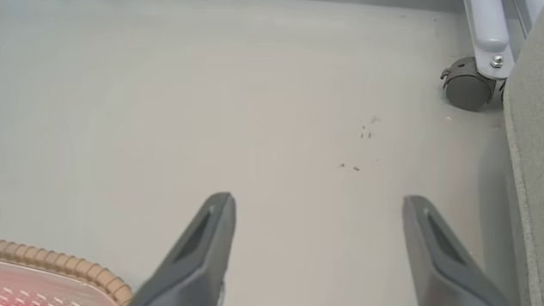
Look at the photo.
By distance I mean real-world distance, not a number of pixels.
Distance from point x=534, y=175 to point x=131, y=59? -> 50.3 centimeters
Distance from point x=390, y=178 to point x=348, y=243? -> 9.0 centimeters
Distance from point x=331, y=186 to point x=382, y=144? -> 8.2 centimeters
State how much farther from the camera point x=331, y=186 is than point x=534, y=175. -> 17.1 centimeters
